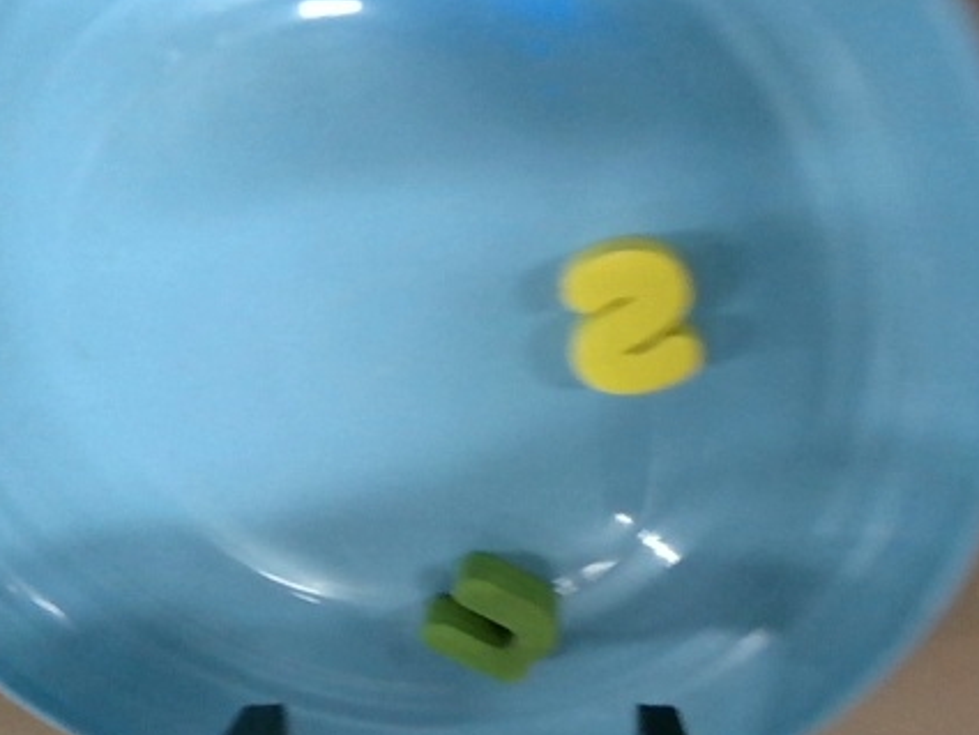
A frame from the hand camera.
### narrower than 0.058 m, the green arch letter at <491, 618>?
Yes.

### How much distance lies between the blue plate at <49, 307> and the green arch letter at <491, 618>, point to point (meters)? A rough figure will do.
They're about 0.10 m apart.

